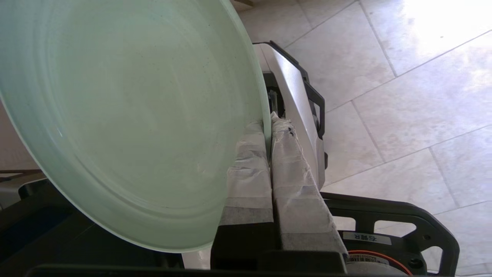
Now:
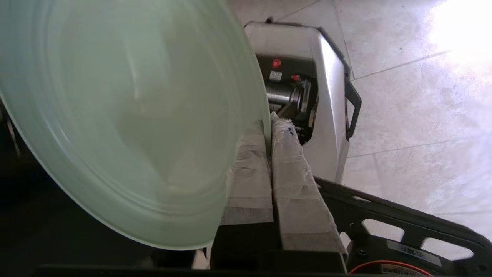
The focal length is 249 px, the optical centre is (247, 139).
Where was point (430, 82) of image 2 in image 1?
[479, 63]
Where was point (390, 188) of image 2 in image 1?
[454, 179]
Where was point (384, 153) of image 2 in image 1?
[441, 144]
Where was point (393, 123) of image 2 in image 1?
[445, 112]
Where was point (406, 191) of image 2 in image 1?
[472, 178]
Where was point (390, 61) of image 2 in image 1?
[432, 51]
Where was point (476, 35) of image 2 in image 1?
out of view
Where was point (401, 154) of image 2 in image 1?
[460, 142]
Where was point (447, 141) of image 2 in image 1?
out of view
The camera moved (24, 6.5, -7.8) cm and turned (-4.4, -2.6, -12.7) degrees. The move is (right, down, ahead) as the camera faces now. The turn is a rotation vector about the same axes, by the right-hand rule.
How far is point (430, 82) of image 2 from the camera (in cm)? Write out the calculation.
In image 1: (479, 63)
Lens distortion: small
Corrected for the turn = (479, 63) rotated by (4.4, 2.6, 12.7) degrees = (520, 96)
Shift in x = 520 - 430 = 90 px
Pixels from centre = 520 - 247 = 273 px
Depth = (focal length * move right - pixels from centre * move ahead) / shift = (249 * 24 - 273 * (-7.8)) / 90 = (5976 - (-2129.4)) / 90 = 8105.4 / 90 = 90.1 cm
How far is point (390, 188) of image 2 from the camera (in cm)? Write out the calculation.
In image 1: (454, 179)
Lens distortion: small
Corrected for the turn = (454, 179) rotated by (4.4, 2.6, 12.7) degrees = (458, 207)
Shift in x = 458 - 390 = 68 px
Pixels from centre = 458 - 247 = 211 px
Depth = (focal length * move right - pixels from centre * move ahead) / shift = (249 * 24 - 211 * (-7.8)) / 68 = (5976 - (-1645.8)) / 68 = 7621.8 / 68 = 112.1 cm
